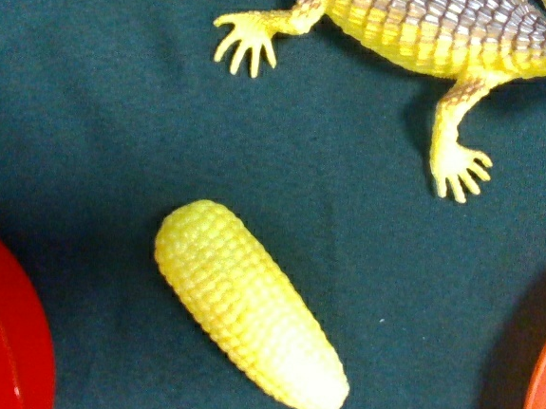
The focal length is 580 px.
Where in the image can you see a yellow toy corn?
[251, 306]

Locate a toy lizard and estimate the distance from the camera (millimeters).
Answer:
[431, 18], 195 millimeters

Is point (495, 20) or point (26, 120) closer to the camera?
point (495, 20)

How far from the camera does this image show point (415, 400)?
22.8 centimetres

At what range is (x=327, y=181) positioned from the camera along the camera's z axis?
0.227 m

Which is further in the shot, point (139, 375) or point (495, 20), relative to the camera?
point (139, 375)

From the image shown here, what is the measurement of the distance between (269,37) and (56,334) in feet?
0.468

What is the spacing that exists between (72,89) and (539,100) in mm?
182

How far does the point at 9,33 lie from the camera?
0.229 meters

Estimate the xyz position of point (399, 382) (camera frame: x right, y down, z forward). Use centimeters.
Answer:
(4.9, 7.0, 22.8)

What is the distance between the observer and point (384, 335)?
22.7 cm

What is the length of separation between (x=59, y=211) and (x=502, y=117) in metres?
0.177

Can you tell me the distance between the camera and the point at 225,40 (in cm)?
22.4

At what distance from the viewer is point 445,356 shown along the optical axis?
0.745 feet

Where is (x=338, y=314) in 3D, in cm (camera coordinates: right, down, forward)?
(2.6, 4.3, 22.8)

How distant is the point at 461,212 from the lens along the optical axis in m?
0.226

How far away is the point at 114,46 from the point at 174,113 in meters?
0.035

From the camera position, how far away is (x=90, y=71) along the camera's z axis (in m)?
0.228

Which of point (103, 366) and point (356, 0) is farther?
point (103, 366)
